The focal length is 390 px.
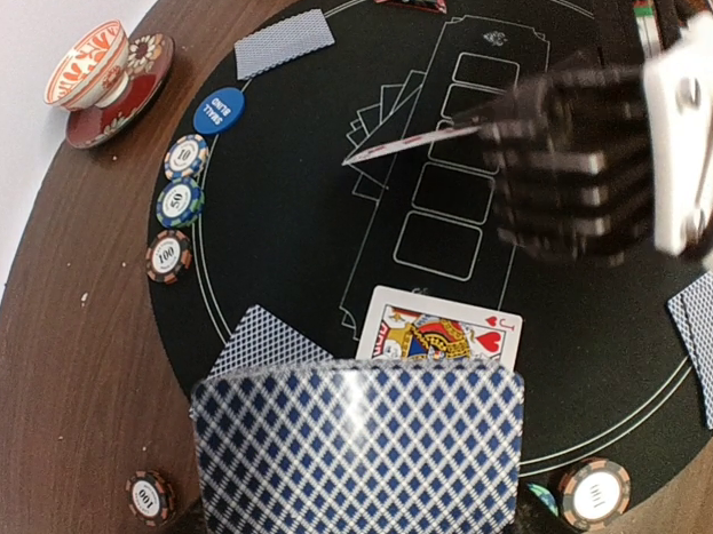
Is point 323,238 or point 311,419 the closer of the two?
point 311,419

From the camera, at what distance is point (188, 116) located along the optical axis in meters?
0.301

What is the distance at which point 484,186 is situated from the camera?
0.222m

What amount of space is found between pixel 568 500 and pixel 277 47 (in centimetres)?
39.1

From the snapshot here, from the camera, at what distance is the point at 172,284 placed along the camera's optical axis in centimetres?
25.3

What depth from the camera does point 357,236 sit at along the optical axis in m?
0.231

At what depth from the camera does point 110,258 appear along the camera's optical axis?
280 mm

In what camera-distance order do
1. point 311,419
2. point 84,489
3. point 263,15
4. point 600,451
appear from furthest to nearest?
point 263,15
point 84,489
point 600,451
point 311,419

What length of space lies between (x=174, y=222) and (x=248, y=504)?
24.1cm

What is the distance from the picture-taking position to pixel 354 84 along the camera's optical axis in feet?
0.880

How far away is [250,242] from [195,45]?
0.862 feet

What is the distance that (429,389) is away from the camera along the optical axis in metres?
0.060

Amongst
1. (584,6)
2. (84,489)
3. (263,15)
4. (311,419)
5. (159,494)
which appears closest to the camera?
(311,419)

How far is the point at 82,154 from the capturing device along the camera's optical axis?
33.8 centimetres

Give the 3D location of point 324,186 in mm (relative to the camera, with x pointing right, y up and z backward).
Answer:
(-21, 52, -247)

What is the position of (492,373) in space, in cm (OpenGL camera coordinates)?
(2.3, -1.8, -6.2)

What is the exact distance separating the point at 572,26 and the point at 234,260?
32.7 cm

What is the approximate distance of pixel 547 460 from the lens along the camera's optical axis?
17.0 centimetres

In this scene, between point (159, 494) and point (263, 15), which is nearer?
point (159, 494)

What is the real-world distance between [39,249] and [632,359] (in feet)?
1.695

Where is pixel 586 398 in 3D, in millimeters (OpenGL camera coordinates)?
(124, -71, -174)

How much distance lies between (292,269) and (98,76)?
0.282 meters

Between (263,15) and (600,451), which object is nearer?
(600,451)
